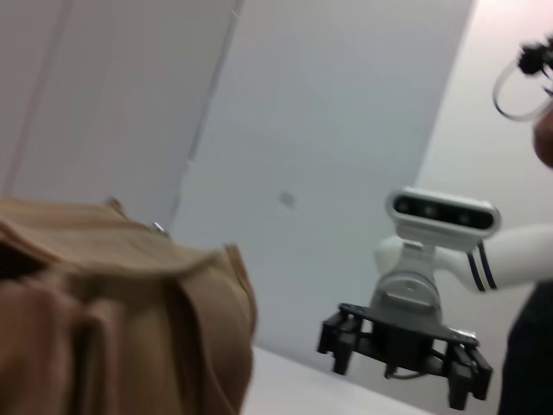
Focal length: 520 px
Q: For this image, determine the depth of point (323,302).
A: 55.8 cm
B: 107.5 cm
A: B
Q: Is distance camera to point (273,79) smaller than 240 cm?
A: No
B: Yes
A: B
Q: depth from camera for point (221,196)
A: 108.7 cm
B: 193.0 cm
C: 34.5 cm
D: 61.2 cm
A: A
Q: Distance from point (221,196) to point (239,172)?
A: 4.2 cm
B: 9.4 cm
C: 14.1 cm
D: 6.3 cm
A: D
